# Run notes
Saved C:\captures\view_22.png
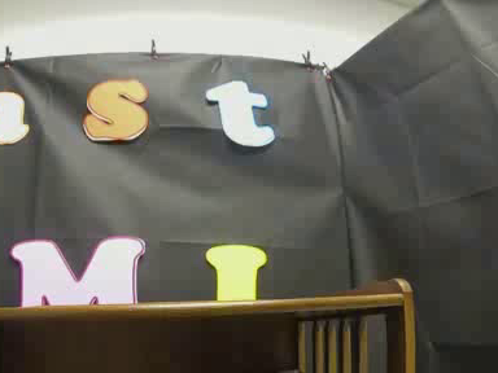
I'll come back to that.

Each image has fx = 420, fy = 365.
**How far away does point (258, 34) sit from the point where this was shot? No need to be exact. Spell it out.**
one thousand seven hundred thirty-one millimetres

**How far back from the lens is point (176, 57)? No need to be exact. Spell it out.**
one thousand four hundred eighty-one millimetres

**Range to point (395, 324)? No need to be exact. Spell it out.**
four hundred millimetres

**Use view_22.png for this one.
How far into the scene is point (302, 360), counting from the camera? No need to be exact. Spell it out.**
six hundred forty millimetres

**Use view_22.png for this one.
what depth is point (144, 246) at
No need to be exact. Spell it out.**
one thousand sixty-six millimetres

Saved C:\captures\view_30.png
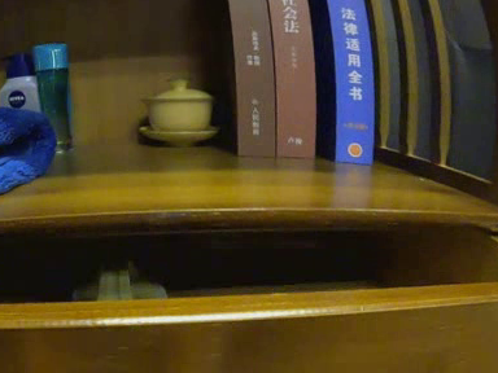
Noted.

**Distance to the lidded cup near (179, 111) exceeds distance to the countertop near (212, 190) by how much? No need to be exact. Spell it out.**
one hundred eighty-six millimetres

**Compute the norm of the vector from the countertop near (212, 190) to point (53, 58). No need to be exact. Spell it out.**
two hundred eighty millimetres

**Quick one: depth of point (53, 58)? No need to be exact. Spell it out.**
three hundred ninety-eight millimetres

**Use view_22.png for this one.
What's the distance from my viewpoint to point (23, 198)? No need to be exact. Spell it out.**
one thousand forty-five millimetres

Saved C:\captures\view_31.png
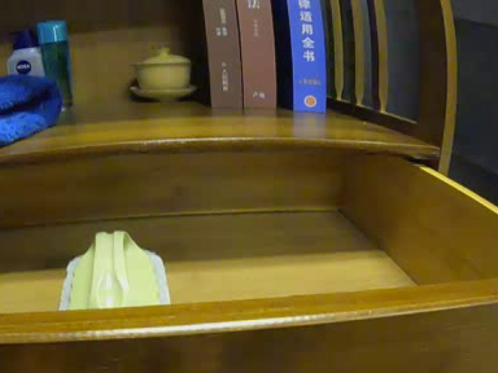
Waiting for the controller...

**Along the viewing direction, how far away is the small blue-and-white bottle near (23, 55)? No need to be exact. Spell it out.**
four hundred ninety millimetres

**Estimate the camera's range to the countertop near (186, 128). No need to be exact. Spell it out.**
three hundred thirty-four millimetres

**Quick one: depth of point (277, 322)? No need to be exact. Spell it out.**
one hundred fourteen millimetres

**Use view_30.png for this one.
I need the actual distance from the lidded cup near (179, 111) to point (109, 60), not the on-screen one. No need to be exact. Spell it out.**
one hundred forty-seven millimetres

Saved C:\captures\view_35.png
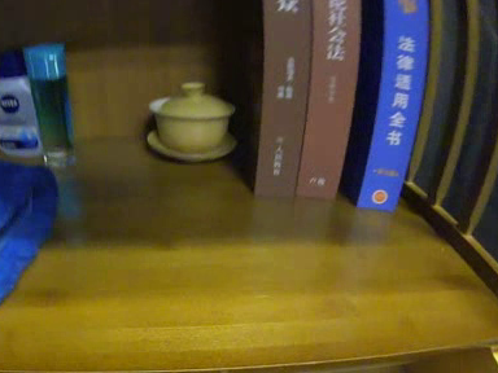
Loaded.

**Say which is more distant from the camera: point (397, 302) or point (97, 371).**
point (397, 302)

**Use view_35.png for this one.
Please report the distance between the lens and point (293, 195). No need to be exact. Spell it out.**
three hundred sixty-eight millimetres

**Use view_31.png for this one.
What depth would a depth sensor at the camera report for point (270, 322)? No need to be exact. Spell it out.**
one hundred thirteen millimetres

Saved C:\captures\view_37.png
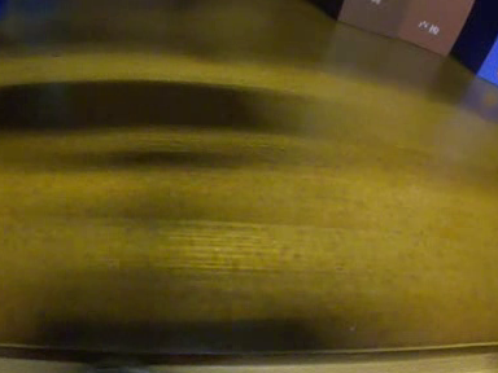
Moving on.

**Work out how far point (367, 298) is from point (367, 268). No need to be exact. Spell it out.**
eight millimetres

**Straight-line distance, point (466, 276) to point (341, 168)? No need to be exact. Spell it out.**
forty-three millimetres

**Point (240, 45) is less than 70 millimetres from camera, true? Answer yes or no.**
no

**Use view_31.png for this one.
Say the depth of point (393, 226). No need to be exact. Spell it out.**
three hundred eighty-three millimetres

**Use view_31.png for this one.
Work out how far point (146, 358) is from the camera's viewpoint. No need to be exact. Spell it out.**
one hundred five millimetres

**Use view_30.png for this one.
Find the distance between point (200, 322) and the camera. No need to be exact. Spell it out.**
one hundred ten millimetres

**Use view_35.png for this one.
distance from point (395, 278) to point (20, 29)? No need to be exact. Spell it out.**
four hundred forty millimetres

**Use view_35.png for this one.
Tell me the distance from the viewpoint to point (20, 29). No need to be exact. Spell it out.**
three hundred eighty-seven millimetres

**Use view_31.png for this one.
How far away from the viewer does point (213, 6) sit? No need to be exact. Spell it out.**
four hundred thirty-five millimetres

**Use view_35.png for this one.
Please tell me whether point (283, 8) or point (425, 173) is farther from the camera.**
point (425, 173)

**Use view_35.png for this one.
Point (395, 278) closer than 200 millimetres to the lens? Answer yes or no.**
no

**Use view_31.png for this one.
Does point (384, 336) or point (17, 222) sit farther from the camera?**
point (17, 222)

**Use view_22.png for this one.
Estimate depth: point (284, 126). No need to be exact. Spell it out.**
one thousand four hundred nine millimetres

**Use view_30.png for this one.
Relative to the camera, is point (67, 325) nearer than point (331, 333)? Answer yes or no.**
yes

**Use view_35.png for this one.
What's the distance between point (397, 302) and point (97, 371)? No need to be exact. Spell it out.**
one hundred eighty-four millimetres

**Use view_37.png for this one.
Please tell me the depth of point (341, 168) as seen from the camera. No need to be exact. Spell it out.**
one hundred seven millimetres

